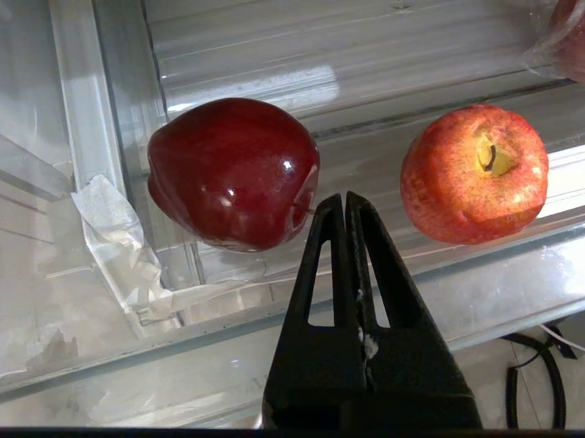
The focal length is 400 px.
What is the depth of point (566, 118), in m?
0.29
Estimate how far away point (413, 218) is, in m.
0.21
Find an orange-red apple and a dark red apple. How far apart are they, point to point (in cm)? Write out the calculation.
Orange-red apple: at (473, 173), depth ~ 19.0 cm
Dark red apple: at (233, 173), depth ~ 18.2 cm
Gap in the image plane ~ 11.4 cm
Depth gap = 19.0 - 18.2 = 0.8 cm
Straight-line distance = sqrt(gap in the image plane**2 + depth gap**2) = sqrt(11.4**2 + 0.8**2) = 11.4 cm
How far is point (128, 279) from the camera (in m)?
0.20
